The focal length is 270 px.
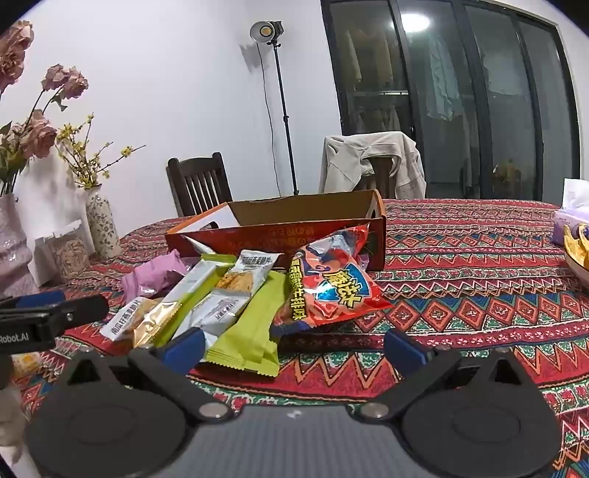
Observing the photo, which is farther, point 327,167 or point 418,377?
point 327,167

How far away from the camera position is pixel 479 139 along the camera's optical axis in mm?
1605

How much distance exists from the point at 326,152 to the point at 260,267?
4.033 ft

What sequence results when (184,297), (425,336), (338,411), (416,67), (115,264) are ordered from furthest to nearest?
1. (416,67)
2. (115,264)
3. (184,297)
4. (425,336)
5. (338,411)

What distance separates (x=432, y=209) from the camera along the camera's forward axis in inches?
23.35

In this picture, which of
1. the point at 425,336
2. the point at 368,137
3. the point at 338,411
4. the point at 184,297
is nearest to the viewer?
the point at 338,411

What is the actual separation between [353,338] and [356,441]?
0.19m

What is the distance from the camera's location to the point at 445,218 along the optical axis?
514mm

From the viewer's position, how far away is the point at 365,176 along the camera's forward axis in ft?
4.34

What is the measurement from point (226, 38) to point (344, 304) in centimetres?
189.9

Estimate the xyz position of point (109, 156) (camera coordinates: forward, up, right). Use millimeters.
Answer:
(679, 349, -596)

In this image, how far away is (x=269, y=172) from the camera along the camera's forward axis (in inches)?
73.16

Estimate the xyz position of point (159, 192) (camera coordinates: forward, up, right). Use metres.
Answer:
(0.925, 0.279, -0.519)

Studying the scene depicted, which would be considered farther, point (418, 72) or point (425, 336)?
point (418, 72)

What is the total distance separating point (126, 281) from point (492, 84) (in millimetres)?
2583

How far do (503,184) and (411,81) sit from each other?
3.684 ft

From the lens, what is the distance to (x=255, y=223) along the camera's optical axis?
594 mm

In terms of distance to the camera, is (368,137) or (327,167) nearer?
(368,137)

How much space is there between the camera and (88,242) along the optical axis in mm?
612

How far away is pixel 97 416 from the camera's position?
0.136 feet

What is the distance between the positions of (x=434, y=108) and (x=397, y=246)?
2141mm

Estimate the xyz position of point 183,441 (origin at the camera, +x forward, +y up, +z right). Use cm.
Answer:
(4.3, -3.5, -2.2)

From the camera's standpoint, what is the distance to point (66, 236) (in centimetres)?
46.2
